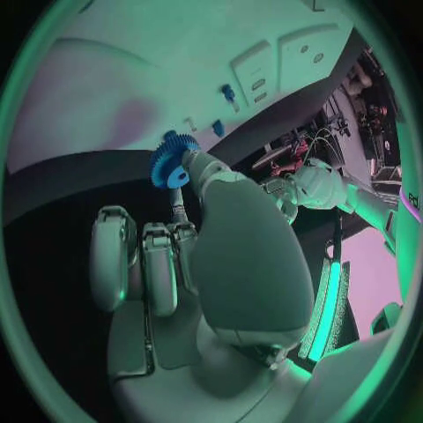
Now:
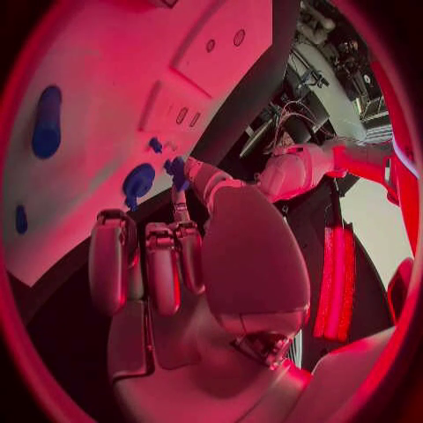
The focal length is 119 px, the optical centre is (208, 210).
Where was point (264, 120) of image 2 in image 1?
[283, 143]
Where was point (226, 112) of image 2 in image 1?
[275, 111]
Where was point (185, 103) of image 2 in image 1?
[266, 76]
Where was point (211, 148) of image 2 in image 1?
[246, 139]
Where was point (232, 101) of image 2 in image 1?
[283, 104]
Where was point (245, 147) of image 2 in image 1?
[259, 161]
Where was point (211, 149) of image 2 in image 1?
[245, 140]
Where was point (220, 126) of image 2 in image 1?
[264, 121]
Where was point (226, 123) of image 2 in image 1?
[268, 123]
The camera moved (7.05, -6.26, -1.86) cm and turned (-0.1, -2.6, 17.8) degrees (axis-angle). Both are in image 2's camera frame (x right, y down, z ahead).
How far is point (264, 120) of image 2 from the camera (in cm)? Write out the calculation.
In image 1: (283, 143)
Lens distortion: too large to triangulate
Estimated depth ≈ 124.2 cm
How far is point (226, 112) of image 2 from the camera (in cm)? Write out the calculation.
In image 1: (275, 111)
Lens distortion: too large to triangulate
Estimated depth ≈ 26.0 cm
